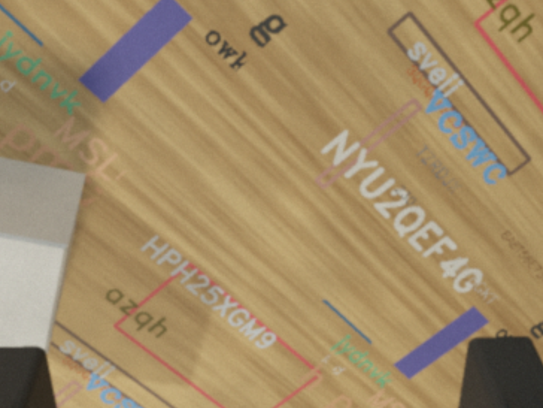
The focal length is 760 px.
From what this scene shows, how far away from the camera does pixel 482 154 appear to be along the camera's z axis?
256 millimetres

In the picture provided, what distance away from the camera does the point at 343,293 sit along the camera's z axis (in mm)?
278

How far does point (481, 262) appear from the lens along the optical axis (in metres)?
0.28

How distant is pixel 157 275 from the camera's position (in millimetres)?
265

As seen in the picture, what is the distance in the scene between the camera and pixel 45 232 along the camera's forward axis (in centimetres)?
20.7

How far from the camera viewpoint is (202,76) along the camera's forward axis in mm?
232
